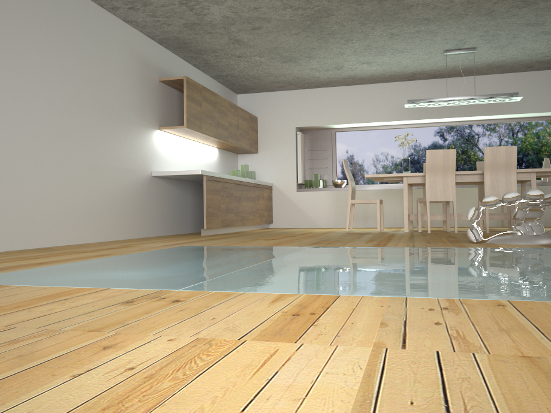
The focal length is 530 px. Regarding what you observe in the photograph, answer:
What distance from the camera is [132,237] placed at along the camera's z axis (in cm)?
603

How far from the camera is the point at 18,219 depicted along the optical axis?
430 centimetres

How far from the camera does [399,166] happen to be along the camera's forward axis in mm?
9342

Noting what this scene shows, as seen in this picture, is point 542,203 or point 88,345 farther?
point 542,203

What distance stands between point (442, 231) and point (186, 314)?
621 cm

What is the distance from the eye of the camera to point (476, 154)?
9025 mm

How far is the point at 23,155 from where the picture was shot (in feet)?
14.3

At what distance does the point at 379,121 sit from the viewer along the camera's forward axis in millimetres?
9014

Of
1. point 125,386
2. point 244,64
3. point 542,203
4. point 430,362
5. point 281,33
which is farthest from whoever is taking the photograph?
point 244,64

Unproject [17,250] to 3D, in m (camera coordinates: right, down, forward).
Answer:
(-2.06, 0.35, 4.20)

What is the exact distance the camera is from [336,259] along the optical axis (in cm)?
311

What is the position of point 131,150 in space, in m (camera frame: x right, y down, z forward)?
(-1.65, -0.64, 6.02)

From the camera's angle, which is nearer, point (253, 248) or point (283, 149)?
point (253, 248)

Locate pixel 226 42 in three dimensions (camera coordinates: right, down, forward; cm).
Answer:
(-62, -209, 671)

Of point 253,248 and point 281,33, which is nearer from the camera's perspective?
point 253,248

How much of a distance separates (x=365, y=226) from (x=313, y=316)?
7779mm

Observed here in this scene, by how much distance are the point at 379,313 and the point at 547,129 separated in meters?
8.54

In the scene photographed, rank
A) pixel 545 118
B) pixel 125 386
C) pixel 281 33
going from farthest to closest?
1. pixel 545 118
2. pixel 281 33
3. pixel 125 386

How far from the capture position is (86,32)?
17.1ft

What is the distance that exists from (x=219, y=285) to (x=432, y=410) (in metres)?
1.38

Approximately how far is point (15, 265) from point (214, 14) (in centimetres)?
376

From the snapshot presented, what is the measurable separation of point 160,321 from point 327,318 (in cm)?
43

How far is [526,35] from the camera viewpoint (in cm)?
667
